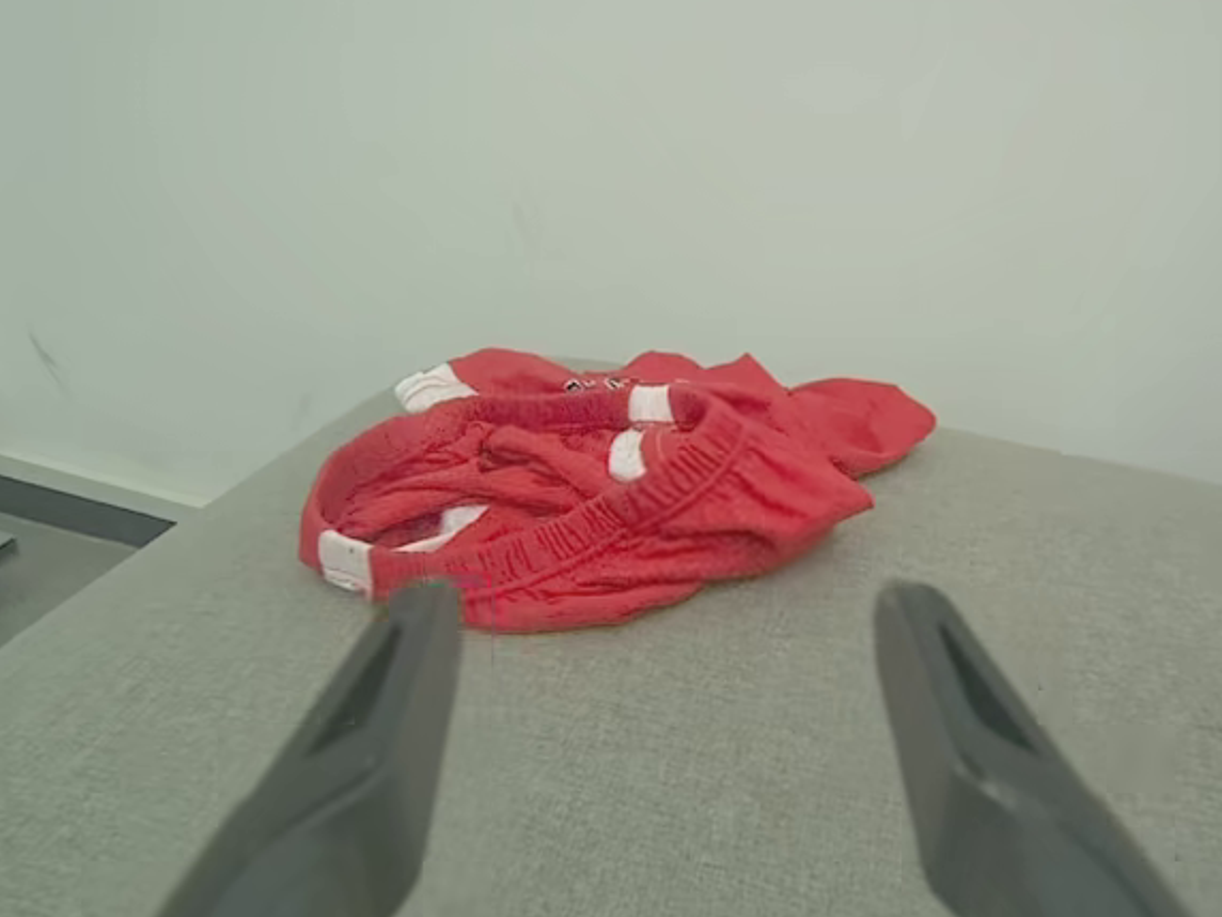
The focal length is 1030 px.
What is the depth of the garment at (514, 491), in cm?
36.9
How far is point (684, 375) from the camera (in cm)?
48.2
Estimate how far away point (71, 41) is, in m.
0.780
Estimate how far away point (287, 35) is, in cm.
73.1
